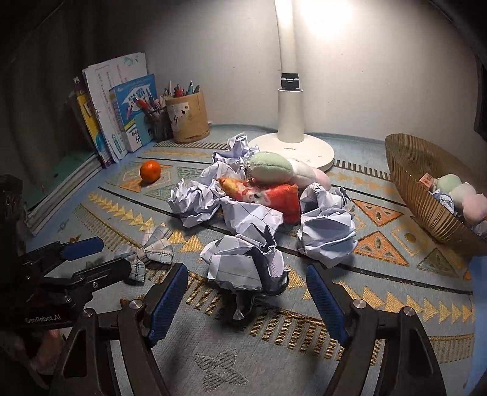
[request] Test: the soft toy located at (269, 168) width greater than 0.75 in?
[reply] yes
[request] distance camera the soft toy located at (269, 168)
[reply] 170 mm
